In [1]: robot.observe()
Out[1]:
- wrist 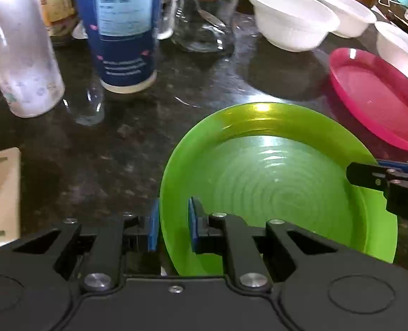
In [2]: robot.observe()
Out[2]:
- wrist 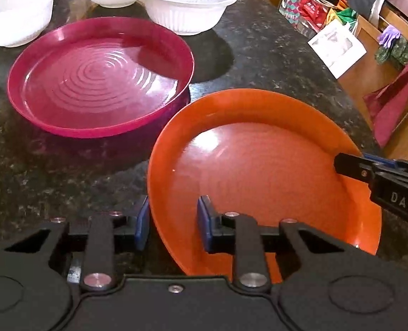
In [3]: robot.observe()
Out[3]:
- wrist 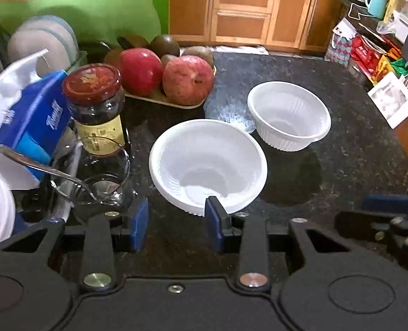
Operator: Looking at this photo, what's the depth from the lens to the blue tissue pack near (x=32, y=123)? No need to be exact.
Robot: 244 mm
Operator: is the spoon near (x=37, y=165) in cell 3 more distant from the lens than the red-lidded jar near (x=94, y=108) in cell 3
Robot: no
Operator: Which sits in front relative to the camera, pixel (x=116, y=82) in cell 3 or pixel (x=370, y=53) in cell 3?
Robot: pixel (x=116, y=82) in cell 3
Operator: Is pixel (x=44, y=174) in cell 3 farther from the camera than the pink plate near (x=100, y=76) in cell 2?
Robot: yes
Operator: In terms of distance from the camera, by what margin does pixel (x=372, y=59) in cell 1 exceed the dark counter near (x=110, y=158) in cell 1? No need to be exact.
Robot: 122 mm
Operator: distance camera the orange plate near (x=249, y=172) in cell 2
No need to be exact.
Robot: 194 mm
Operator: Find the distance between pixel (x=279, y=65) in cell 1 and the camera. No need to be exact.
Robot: 306 mm
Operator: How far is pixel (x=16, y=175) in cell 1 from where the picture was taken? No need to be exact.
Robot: 178 mm
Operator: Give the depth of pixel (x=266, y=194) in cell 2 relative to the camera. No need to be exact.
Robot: 186 mm
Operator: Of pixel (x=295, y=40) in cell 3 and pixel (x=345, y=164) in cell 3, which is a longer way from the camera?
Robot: pixel (x=295, y=40) in cell 3
